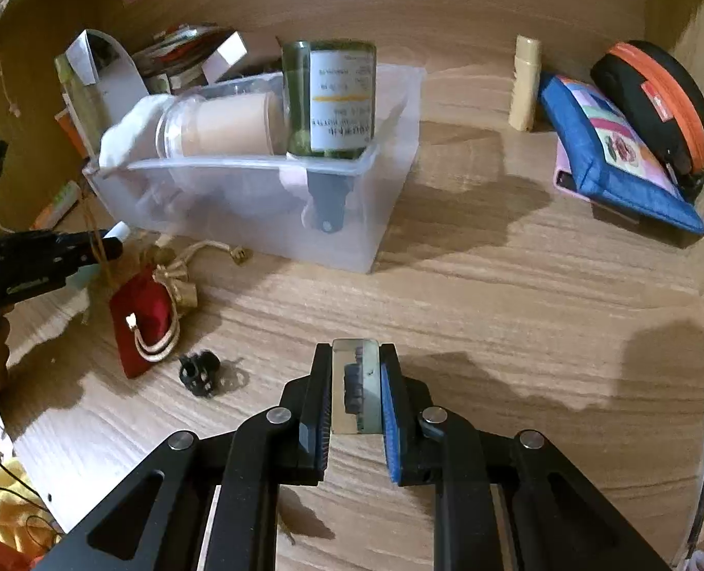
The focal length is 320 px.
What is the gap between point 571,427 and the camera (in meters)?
0.11

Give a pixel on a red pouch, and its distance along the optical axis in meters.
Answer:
(143, 315), 0.170 meters

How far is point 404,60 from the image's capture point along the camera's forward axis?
0.29 meters

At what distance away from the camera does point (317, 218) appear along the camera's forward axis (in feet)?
0.51

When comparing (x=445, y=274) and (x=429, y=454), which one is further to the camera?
(x=445, y=274)

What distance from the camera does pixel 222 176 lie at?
0.490ft

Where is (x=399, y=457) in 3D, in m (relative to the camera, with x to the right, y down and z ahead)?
(0.011, 0.042, 0.069)

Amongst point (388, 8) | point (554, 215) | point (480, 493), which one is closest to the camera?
point (480, 493)

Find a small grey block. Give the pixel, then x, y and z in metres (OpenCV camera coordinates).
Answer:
(357, 387), at (0.002, 0.036, 0.107)

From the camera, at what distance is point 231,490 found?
5.1cm

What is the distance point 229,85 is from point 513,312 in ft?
1.06

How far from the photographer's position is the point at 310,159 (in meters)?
0.13

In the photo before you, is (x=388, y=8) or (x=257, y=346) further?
(x=388, y=8)

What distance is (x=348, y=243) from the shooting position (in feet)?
0.54

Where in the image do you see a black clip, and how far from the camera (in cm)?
(198,372), 13.6 cm

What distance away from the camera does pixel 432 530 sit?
9.5 cm

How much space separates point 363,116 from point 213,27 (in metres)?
0.34

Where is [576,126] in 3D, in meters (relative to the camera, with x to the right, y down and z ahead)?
(0.160, -0.112, 0.164)

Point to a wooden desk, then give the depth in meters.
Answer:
[511,295], 0.159 meters

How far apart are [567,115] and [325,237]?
0.21 metres

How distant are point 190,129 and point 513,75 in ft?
1.06

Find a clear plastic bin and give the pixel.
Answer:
(377, 223)

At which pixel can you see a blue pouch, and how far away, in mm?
(609,156), 139 mm
